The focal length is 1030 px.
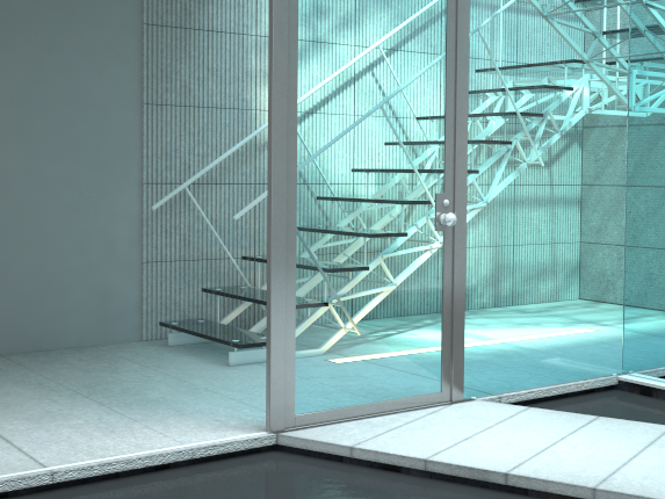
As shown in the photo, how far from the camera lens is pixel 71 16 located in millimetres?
5043

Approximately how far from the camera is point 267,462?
337cm

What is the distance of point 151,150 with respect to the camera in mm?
5318

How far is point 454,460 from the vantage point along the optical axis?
125 inches

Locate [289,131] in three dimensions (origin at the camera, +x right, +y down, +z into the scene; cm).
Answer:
(-14, -40, 346)

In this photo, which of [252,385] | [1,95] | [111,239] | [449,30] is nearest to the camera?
[449,30]

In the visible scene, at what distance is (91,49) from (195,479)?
8.77ft

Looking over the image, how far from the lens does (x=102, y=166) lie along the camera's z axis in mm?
5188

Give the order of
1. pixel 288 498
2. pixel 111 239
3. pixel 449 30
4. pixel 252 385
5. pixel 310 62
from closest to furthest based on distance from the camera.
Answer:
pixel 288 498 → pixel 310 62 → pixel 449 30 → pixel 252 385 → pixel 111 239

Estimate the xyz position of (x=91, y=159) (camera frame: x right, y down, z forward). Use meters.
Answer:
(-1.19, -0.45, 5.15)

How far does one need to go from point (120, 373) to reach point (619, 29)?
2.62 meters

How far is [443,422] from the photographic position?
11.9ft

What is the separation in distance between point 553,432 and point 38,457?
167 cm

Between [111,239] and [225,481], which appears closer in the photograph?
[225,481]

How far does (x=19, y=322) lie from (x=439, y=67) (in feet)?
8.07

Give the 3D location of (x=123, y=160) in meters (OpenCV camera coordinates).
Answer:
(-1.05, -0.45, 5.24)

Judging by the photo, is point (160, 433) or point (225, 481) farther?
point (160, 433)

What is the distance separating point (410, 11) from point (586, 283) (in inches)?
56.6

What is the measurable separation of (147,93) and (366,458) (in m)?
2.68

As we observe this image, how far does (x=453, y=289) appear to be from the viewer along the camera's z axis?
12.8 ft

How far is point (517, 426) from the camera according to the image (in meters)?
3.58

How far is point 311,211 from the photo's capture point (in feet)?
11.6
